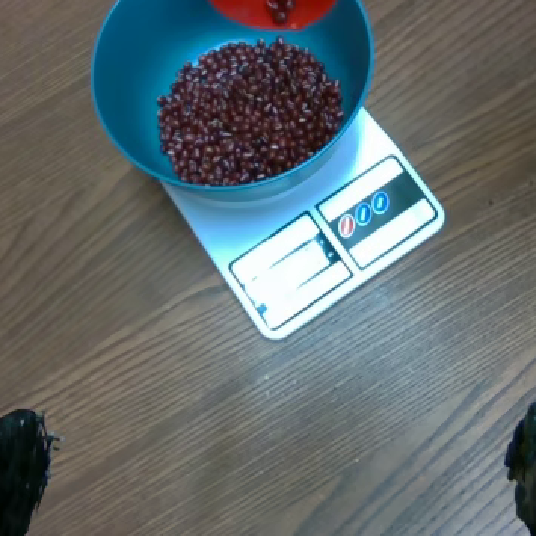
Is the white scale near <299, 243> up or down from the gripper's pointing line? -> Down
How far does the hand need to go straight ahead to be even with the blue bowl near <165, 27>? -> Around 30.1 centimetres
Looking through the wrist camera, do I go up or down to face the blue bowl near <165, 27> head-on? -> Up
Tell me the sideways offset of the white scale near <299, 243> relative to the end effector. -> Right 1.0 centimetres
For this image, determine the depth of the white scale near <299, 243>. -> Around 34.2 centimetres
